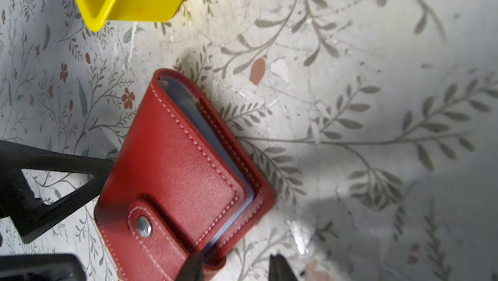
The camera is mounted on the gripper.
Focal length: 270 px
To be aimed dead at the card holder at (181, 179), I should move in my camera view up.
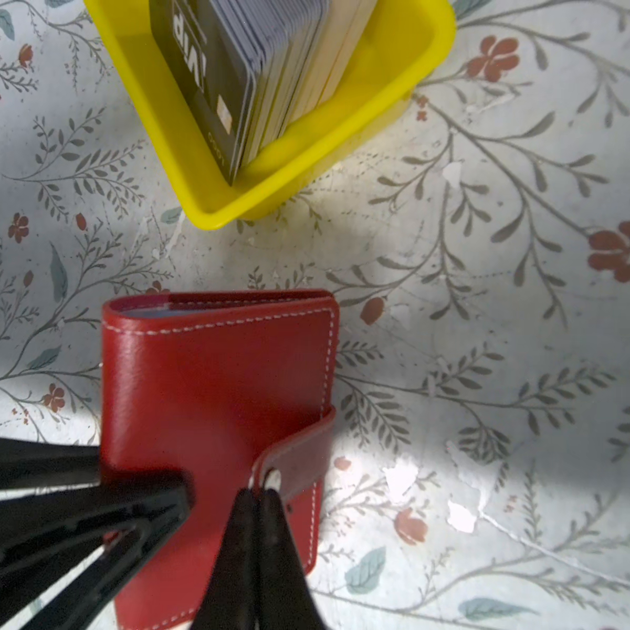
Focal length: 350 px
To be aimed dead at the card holder at (209, 377), I should move in my camera view up.
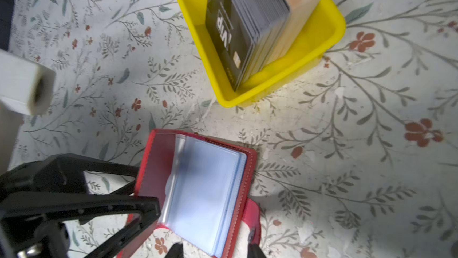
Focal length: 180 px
To be aimed dead at the credit cards at (246, 31), I should move in my camera view up.
